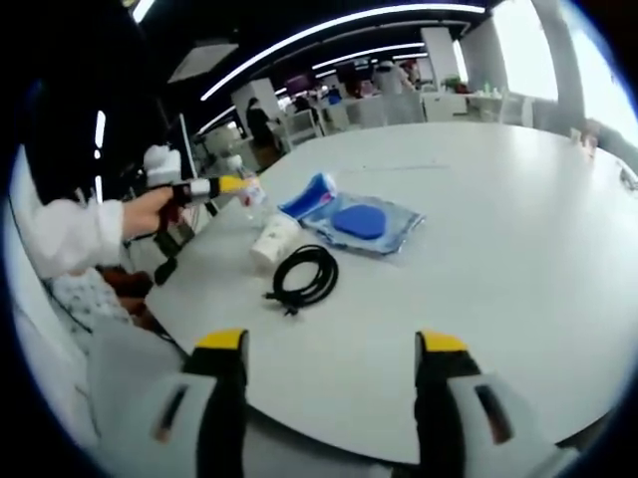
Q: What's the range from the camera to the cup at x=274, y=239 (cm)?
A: ~33.1cm
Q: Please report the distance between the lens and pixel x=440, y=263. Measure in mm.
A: ~251mm
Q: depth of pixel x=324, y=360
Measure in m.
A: ~0.203m
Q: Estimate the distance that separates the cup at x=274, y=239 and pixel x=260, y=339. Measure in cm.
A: ~15.8cm
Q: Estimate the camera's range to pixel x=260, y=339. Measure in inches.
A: ~9.7in
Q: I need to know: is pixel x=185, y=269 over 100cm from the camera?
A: no
